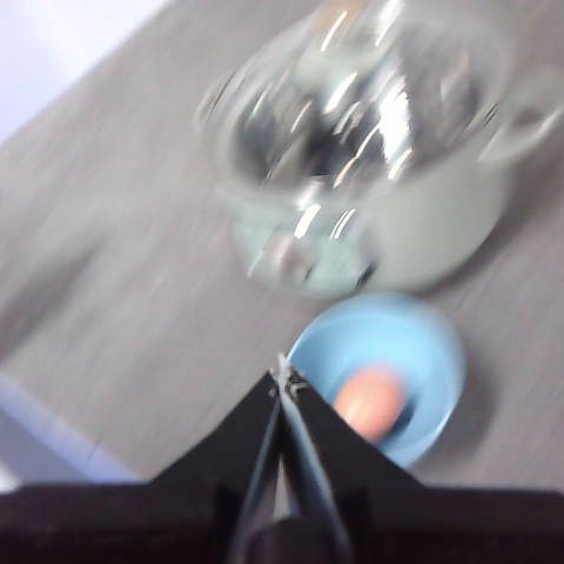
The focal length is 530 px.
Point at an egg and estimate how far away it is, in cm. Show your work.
Pixel: (374, 401)
Edges: (350, 377), (395, 422)
Size in the image = sqrt((395 - 350)**2 + (422 - 377)**2) = 64 px
True size ~ 4.3 cm
Distance from the camera = focal length * true size / size in the image = 530 * 4.3 / 64 = 35.6 cm
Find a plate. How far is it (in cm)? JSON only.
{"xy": [429, 350], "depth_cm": 37.8}
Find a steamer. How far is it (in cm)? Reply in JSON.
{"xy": [385, 176], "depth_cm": 35.5}
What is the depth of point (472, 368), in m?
0.401
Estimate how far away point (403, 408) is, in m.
0.382
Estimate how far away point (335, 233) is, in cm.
37.3
